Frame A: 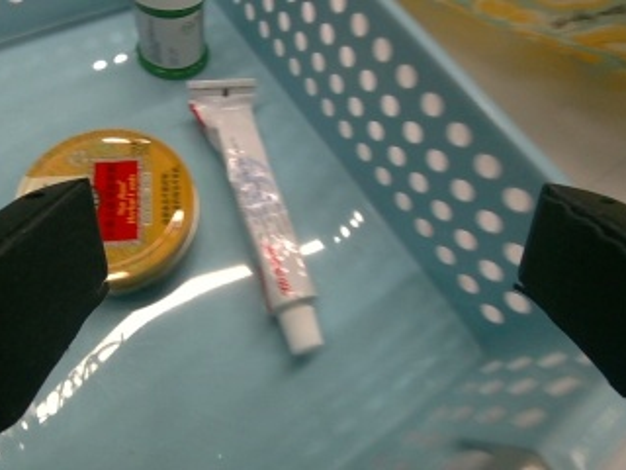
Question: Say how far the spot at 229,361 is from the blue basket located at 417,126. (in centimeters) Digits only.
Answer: 12.0

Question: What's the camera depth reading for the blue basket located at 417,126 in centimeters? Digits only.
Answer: 16.7

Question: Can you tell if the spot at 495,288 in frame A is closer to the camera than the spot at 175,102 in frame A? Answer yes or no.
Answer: yes

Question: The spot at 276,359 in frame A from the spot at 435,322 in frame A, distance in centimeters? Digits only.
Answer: 7.3

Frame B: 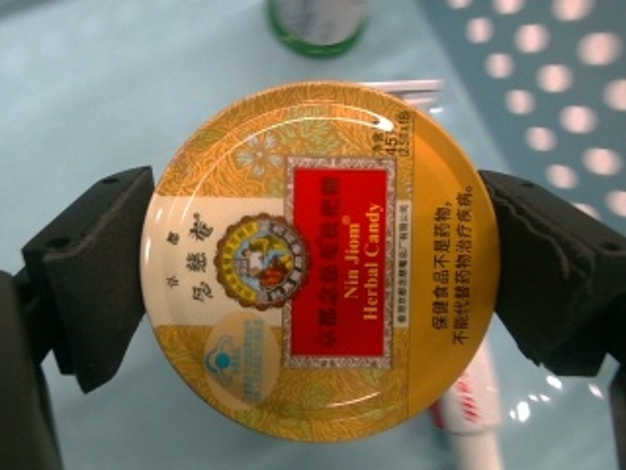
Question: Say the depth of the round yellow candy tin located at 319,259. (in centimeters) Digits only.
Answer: 7.4

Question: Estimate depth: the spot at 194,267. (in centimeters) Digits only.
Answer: 7.3

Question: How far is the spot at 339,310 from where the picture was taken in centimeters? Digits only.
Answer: 7.5

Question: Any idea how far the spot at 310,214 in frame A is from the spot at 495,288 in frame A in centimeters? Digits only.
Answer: 8.7

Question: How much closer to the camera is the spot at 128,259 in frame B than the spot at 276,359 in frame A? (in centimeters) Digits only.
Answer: 10.2

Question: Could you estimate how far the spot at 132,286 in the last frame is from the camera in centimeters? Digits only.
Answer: 7.7

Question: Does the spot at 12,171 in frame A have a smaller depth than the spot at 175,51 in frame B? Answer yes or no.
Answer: no

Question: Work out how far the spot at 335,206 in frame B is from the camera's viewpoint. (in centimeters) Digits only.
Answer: 7.5

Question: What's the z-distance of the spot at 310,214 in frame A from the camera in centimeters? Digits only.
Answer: 20.7

